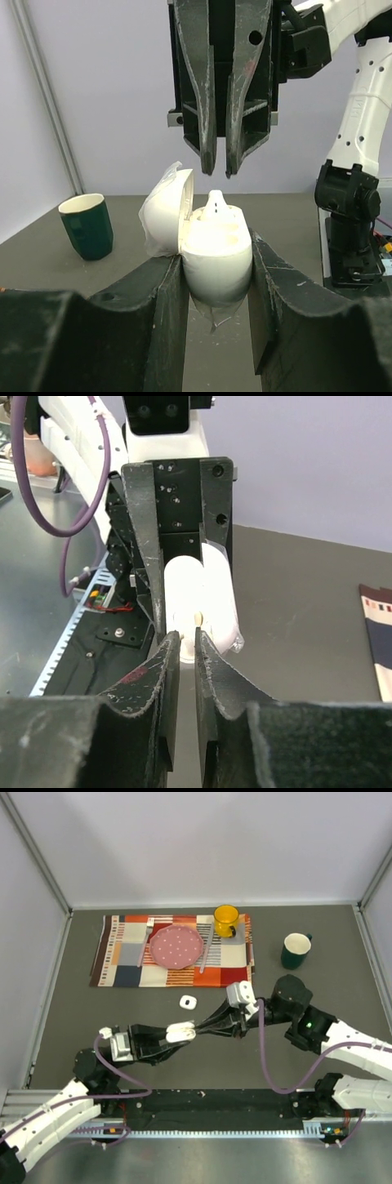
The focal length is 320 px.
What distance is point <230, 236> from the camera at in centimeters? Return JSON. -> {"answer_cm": 11.2}
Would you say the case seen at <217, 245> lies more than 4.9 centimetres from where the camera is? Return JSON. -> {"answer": true}
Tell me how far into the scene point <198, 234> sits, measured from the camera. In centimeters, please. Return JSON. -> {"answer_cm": 11.4}
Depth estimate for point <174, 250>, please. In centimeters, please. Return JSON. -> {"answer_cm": 11.2}
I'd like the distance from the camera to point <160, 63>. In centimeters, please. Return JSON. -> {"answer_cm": 79.7}
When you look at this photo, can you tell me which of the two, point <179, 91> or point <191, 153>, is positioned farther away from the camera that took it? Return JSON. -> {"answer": "point <191, 153>"}
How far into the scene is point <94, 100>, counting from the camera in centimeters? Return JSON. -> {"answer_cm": 89.9}
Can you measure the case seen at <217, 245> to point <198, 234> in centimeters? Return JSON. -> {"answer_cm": 1.0}
